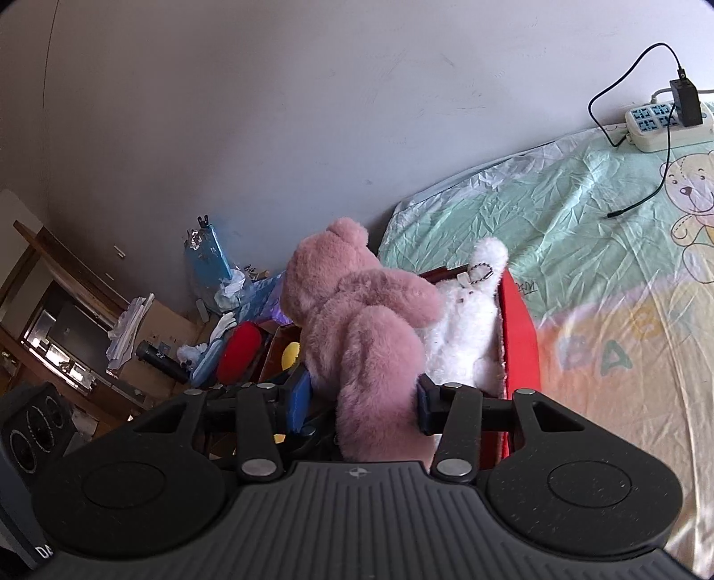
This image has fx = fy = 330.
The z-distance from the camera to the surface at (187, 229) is 103.7 centimeters.
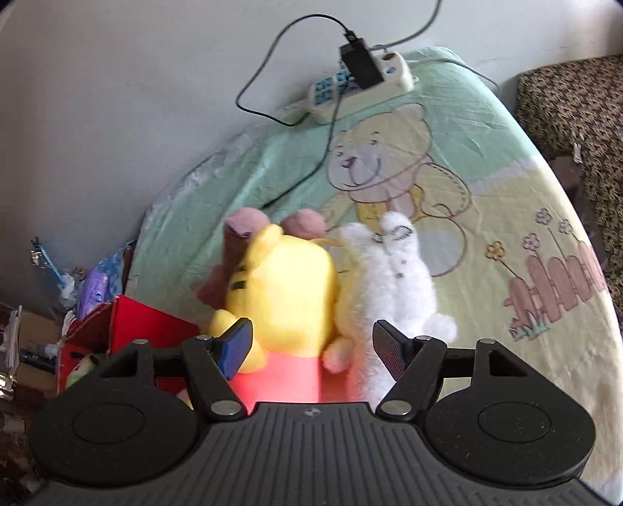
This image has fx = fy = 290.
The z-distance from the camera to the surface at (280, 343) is 19.1 centimeters.
